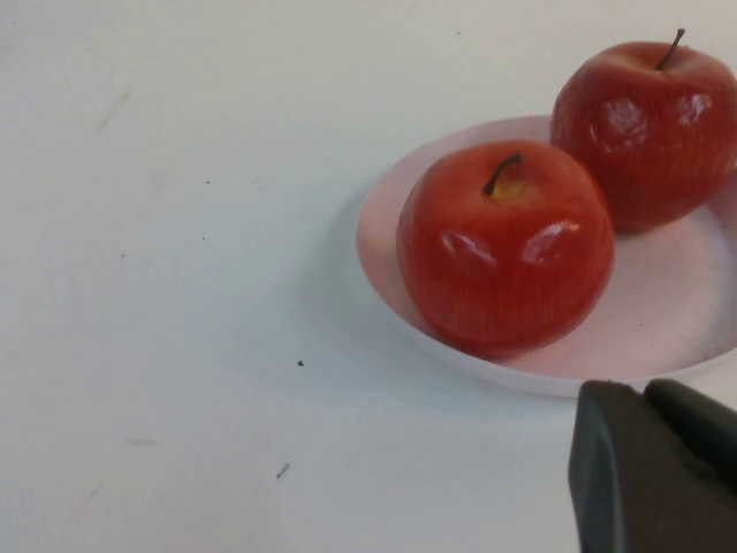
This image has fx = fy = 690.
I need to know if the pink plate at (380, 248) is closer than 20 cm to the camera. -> no
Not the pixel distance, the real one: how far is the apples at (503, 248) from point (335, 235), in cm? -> 14.5 cm
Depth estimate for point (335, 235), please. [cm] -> 35.7 cm
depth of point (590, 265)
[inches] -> 9.1 in
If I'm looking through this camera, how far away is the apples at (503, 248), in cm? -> 22.6 cm
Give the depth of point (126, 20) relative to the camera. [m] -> 0.620 m
